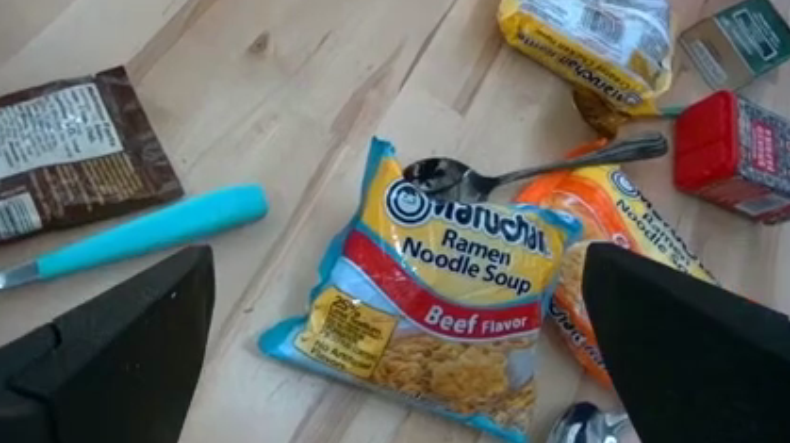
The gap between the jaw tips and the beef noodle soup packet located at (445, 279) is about 17.4 cm.
